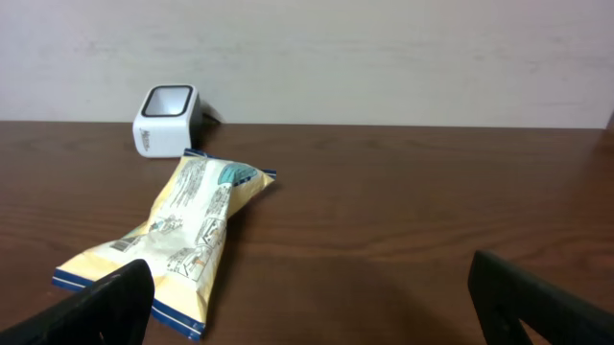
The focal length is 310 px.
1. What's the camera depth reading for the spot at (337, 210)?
380 mm.
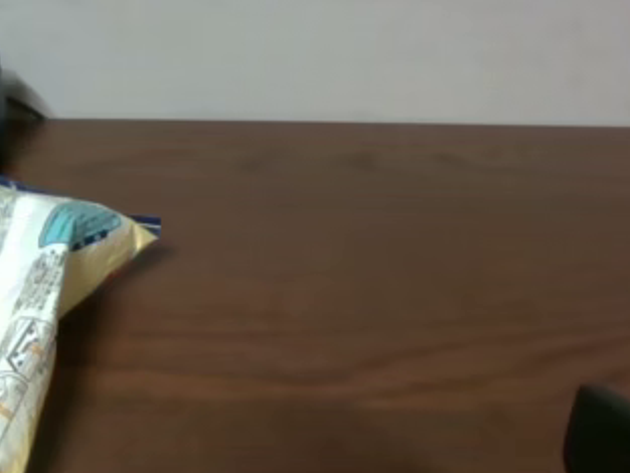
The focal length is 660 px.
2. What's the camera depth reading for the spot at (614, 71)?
603 mm.
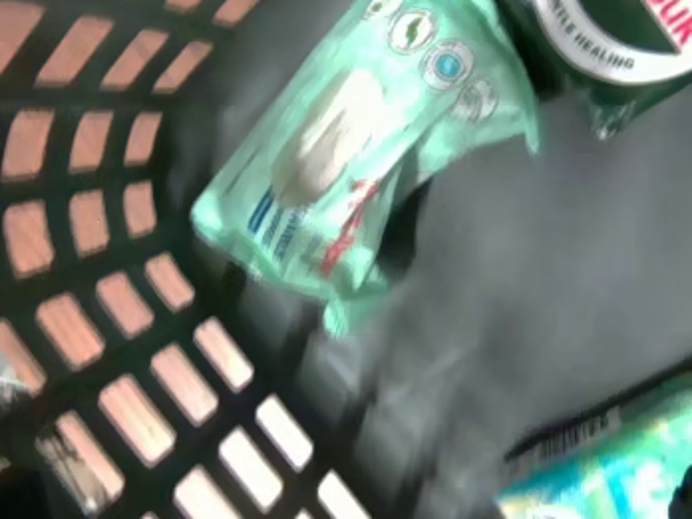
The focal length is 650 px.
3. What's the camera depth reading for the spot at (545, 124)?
198 mm.
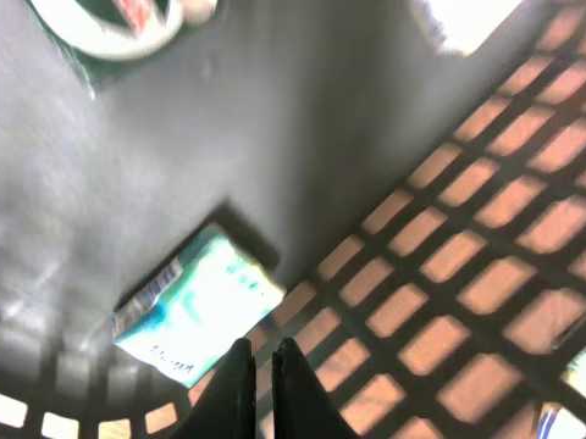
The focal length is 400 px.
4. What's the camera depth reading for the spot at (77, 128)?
159 mm.
